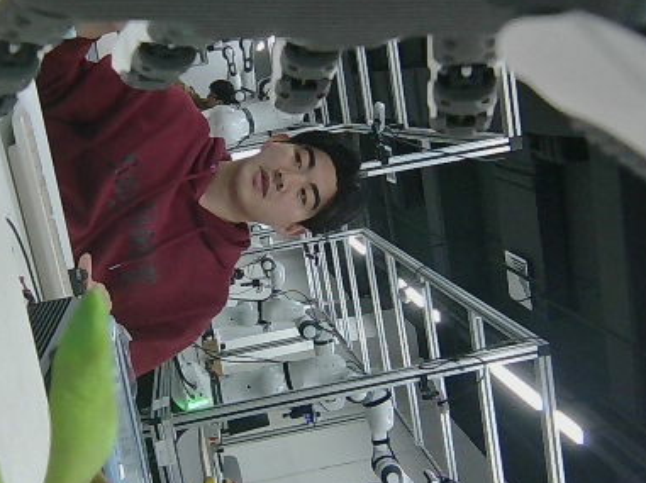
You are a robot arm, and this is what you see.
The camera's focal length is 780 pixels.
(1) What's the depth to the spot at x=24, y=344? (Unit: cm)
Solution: Measured from the camera, the spot at x=24, y=344 is 48.7 cm away.
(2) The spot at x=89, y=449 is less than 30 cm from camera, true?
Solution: yes
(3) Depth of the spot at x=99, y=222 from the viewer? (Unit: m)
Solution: The range from the camera to the spot at x=99, y=222 is 1.323 m.
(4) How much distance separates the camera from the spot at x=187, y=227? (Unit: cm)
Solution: In camera coordinates, the spot at x=187, y=227 has a depth of 139.3 cm.
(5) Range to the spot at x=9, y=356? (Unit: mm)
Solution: Seen from the camera, the spot at x=9, y=356 lies at a depth of 448 mm.
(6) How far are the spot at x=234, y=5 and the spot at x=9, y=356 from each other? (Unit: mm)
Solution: Going straight from the spot at x=234, y=5 to the spot at x=9, y=356 covers 406 mm.
